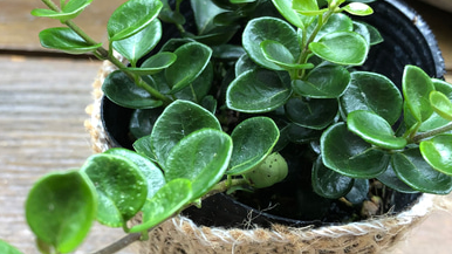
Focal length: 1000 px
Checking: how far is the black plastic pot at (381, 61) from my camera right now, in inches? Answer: 12.1
